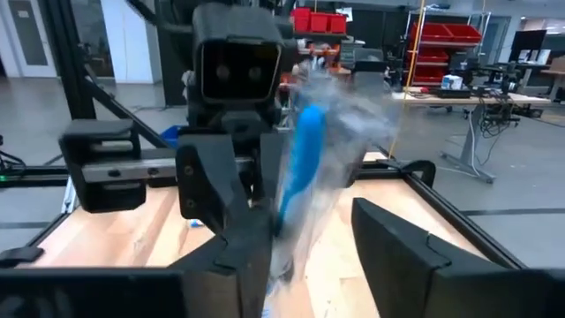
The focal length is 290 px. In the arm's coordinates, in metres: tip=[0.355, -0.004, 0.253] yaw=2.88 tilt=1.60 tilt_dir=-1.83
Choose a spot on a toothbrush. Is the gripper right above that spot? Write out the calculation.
Toothbrush: at (298, 172)
Going straight down, the gripper lands: below the image
Gap right in the image ≈ -0.007 m
Gap up in the image ≈ -0.021 m (measured parallel to the ground, though from here the point appears above the landing spot)
Image right, in the arm's axes = (cos(yaw), sin(yaw)) = (cos(2.88), sin(2.88)) = (-0.966, 0.259)
Image up, in the arm's axes = (-sin(yaw), cos(yaw)) = (-0.259, -0.966)
Move = gap right × image right + gap up × image up = -0.007 × (-0.966, 0.259) + (-0.021) × (-0.259, -0.966) = (0.012, 0.018) m
Goal = tip + move = (0.355, -0.004) + (0.012, 0.018) = (0.367, 0.014) m
Distance to move = √(0.012² + 0.018²) = 0.022 m
Lined up (within 0.02 m)? 0.022 ≥ 0.02, so no
